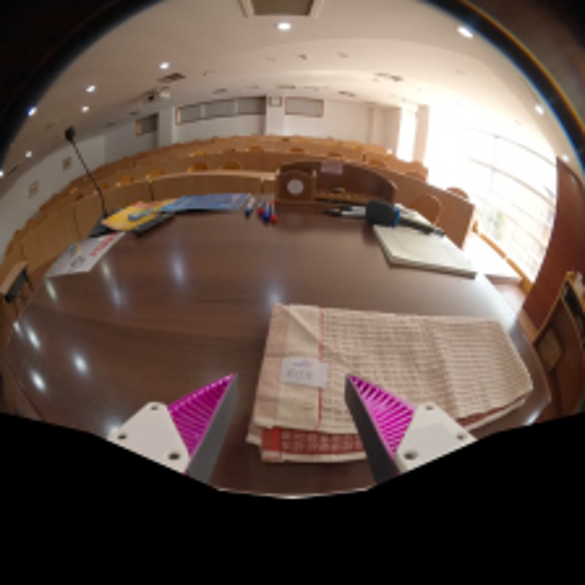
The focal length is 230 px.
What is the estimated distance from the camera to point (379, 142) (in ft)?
18.009

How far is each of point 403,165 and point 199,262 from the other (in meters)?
4.123

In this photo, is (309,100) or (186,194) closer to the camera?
(186,194)

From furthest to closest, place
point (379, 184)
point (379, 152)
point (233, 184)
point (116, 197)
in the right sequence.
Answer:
point (379, 152), point (116, 197), point (233, 184), point (379, 184)

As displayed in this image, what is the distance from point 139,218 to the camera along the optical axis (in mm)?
594

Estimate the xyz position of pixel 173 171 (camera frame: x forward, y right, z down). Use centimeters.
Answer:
(321.7, -210.5, -213.3)

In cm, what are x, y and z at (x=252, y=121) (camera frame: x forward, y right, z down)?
(541.4, -123.5, -516.4)

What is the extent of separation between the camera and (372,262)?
0.427 m

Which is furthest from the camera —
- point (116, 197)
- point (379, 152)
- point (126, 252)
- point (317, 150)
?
point (379, 152)

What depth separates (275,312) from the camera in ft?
0.933

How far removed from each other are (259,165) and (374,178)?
2.774 metres

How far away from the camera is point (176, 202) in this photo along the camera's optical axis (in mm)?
697

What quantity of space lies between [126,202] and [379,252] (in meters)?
3.308

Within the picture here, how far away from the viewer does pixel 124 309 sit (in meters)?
0.289

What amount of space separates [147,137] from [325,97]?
19.221ft

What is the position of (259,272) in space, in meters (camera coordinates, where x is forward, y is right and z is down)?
(0.380, -0.055, -0.032)

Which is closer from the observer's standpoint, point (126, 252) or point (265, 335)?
point (265, 335)

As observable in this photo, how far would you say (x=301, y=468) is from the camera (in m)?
0.151

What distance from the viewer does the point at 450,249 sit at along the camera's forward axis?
50.5 cm

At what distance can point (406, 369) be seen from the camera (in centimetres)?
22.6

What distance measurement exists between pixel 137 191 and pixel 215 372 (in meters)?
3.187

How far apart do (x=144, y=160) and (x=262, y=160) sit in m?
3.309

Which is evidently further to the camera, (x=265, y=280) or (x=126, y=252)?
(x=126, y=252)
